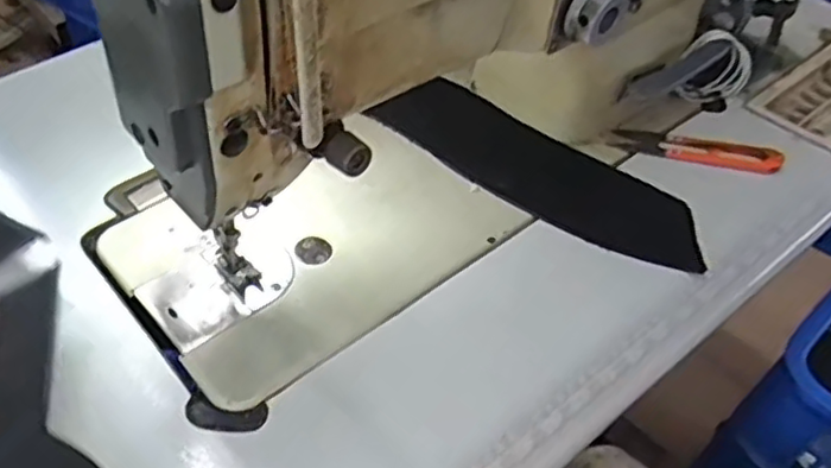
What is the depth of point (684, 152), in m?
0.562
